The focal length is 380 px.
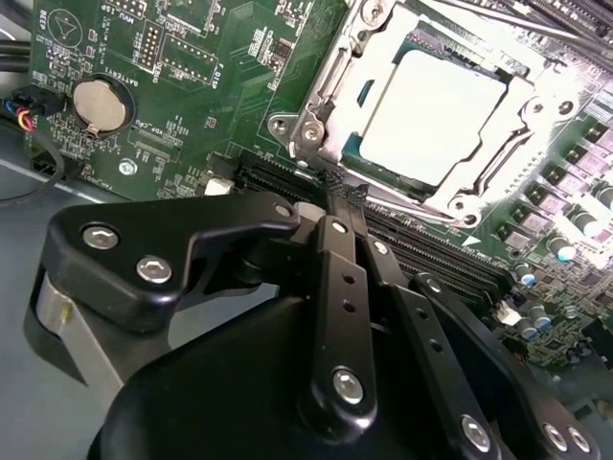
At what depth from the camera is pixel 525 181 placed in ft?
0.524

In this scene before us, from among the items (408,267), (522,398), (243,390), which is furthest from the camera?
(408,267)

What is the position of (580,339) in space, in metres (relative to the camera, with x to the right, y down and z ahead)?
(0.153, 0.062, 0.208)

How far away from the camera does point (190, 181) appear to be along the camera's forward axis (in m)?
0.168

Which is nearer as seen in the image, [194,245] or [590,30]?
[194,245]

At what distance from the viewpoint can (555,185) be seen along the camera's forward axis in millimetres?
154

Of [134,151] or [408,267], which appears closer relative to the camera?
[134,151]

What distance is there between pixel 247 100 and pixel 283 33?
0.028m

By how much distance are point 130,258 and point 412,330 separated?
2.41 inches

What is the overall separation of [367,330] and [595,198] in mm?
144

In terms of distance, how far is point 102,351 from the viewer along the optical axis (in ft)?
0.213

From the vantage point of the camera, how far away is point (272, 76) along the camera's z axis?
0.468ft

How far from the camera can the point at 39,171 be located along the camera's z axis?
159mm

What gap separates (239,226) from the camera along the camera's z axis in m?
0.097

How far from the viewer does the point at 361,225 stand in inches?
5.31

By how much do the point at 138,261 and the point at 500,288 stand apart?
0.554 feet

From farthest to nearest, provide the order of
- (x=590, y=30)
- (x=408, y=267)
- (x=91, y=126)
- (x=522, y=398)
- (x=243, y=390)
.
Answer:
1. (x=408, y=267)
2. (x=91, y=126)
3. (x=590, y=30)
4. (x=522, y=398)
5. (x=243, y=390)

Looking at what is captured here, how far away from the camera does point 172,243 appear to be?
80 millimetres

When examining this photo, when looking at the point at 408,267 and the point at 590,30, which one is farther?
the point at 408,267

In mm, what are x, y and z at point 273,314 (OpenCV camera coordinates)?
(-7, 19, 82)

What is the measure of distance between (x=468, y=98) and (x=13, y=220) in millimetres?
173

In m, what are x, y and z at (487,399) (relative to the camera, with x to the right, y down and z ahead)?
(0.044, 0.042, 0.092)
